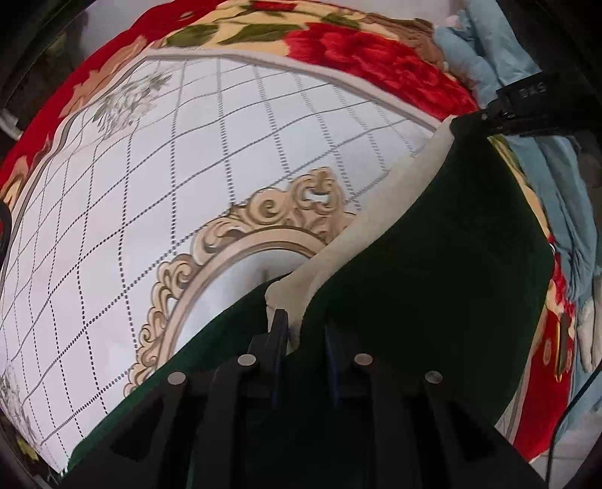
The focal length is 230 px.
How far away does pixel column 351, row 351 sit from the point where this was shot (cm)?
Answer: About 9.0cm from the camera.
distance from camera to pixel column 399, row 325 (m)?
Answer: Looks like 0.143m.
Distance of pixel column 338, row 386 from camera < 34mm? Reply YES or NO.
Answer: NO
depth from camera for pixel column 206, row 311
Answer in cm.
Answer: Its depth is about 14.4cm.
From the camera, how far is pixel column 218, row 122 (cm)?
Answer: I'd say 18.6cm.
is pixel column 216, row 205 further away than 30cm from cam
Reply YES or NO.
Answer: NO
